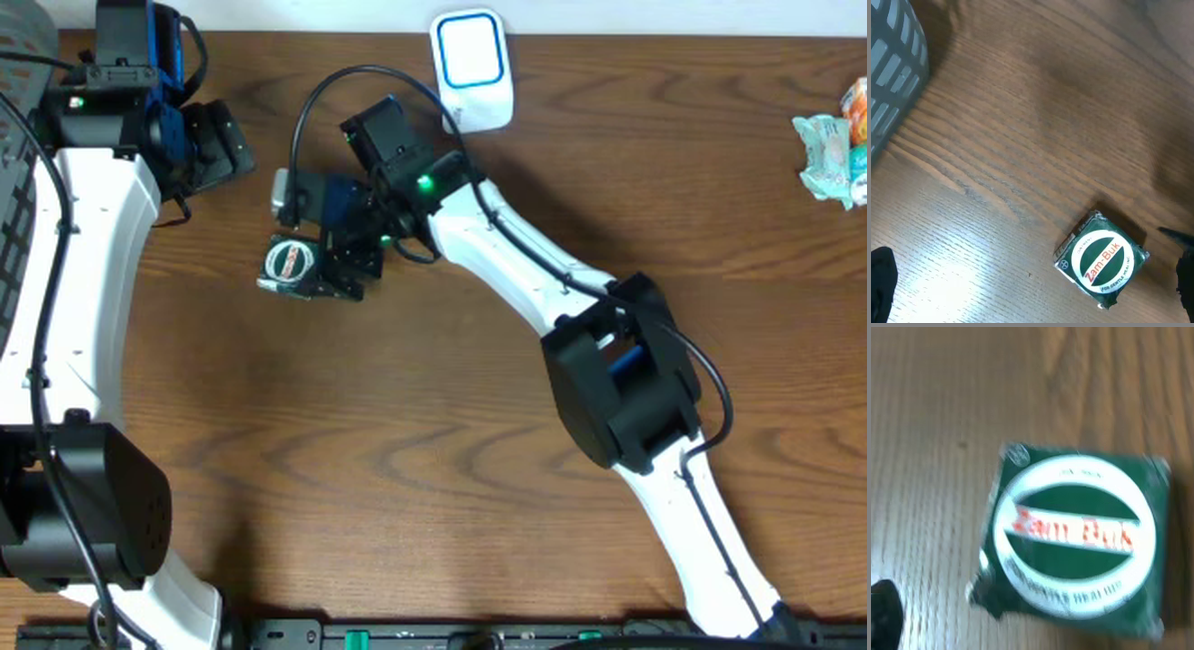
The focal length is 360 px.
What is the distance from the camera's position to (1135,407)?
0.537 feet

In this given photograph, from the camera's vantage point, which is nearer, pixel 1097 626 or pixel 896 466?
pixel 1097 626

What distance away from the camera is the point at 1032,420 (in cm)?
17.0

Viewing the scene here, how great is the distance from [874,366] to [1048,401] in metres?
0.096

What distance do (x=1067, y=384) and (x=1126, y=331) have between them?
42 millimetres

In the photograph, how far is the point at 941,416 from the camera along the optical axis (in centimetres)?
17.9

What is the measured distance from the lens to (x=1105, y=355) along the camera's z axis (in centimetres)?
17.4

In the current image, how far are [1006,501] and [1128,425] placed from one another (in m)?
0.070

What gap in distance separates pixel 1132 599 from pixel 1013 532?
4.5 centimetres

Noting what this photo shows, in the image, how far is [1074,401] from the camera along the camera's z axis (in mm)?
170

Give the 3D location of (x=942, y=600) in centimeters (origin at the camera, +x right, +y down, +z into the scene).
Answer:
(-3.6, 4.5, 15.3)

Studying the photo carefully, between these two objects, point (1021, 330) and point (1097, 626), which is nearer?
point (1097, 626)

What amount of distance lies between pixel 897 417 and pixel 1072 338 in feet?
0.315

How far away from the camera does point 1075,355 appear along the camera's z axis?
0.177 m

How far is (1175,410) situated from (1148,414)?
1.2 cm

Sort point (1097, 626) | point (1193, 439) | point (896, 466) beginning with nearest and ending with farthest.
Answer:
point (1097, 626)
point (1193, 439)
point (896, 466)

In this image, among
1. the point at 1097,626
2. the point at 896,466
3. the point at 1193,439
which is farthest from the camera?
the point at 896,466

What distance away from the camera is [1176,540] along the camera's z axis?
144 mm

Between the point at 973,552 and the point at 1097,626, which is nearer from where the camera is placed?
the point at 1097,626

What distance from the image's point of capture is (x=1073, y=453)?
5.27 inches

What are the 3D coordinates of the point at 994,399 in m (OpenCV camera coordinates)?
(-0.018, -0.043, 0.177)

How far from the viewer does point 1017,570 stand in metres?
0.121

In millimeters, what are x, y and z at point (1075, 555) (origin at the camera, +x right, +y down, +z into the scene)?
(14, 22, 121)
